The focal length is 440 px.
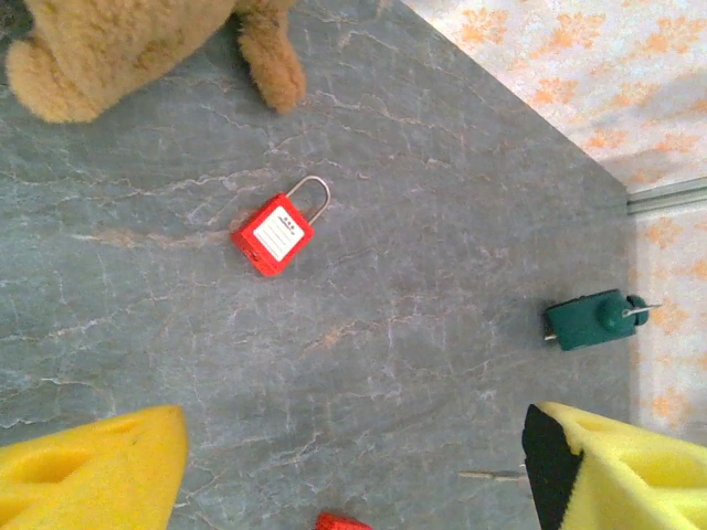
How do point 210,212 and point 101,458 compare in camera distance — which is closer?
point 101,458

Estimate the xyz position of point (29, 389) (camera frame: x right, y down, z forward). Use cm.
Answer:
(-16.6, 6.4, 22.3)

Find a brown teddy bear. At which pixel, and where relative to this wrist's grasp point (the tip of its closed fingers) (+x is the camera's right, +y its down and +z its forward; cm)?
[133, 44], offset (-9.5, -13.1, 9.4)

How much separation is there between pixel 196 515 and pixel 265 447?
0.057m

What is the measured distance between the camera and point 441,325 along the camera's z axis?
1.368ft

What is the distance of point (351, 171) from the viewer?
1.214 feet

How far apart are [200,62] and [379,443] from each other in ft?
1.050

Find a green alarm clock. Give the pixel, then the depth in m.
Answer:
(592, 320), 0.474 m

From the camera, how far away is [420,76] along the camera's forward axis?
0.439 metres

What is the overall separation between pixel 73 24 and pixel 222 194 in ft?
0.451

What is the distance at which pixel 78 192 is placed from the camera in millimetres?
247

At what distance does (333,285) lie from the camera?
34.6 centimetres

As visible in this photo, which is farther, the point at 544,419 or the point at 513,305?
the point at 513,305

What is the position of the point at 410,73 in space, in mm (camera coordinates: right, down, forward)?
(62, -192, 430)

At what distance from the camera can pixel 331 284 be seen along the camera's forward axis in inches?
13.59

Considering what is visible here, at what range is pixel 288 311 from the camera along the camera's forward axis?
12.59 inches

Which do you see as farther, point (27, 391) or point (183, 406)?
point (183, 406)

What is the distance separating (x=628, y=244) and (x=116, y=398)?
761 millimetres

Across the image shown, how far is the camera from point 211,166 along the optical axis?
0.972 ft
